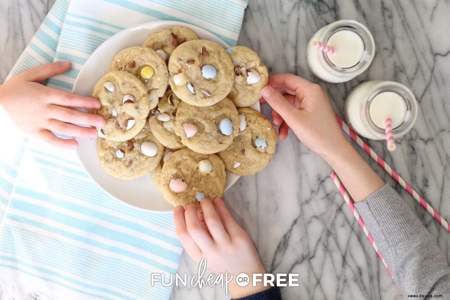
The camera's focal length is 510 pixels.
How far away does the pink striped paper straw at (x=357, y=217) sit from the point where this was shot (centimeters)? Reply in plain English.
About 58.7 cm.
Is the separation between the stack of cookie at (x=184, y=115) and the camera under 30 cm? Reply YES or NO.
NO.
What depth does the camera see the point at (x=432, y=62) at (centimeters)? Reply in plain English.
It's roughly 60.5 cm from the lens.
